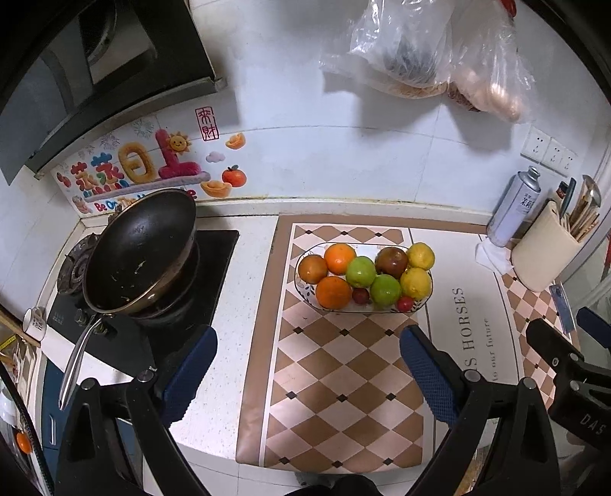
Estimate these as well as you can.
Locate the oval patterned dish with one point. (305, 286)
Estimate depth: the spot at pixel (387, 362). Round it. roughly 36 centimeters
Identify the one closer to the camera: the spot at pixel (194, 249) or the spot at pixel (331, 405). the spot at pixel (331, 405)
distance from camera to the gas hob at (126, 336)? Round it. roughly 39 centimeters
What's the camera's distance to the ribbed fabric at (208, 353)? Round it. I can't tell, because I don't see any ribbed fabric.
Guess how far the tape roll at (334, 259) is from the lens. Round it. This photo doesn't show any tape roll.
